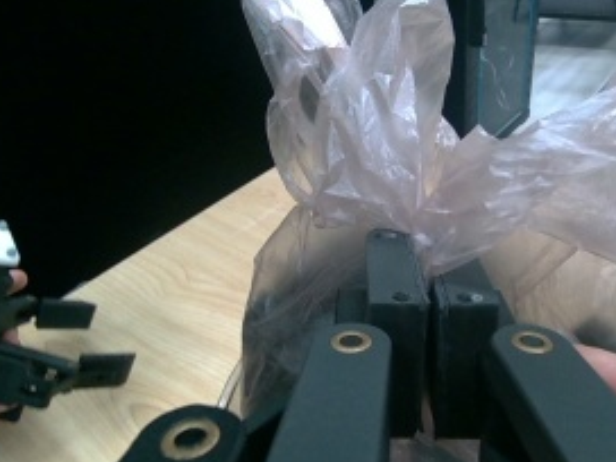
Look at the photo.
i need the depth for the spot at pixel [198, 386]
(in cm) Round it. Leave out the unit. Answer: 40
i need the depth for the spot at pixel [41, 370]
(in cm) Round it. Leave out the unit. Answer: 33
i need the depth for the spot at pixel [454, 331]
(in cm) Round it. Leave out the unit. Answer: 8
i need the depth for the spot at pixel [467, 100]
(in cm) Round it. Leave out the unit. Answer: 149
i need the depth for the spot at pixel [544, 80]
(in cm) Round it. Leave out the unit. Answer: 252
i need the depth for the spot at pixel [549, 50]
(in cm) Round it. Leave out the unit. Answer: 290
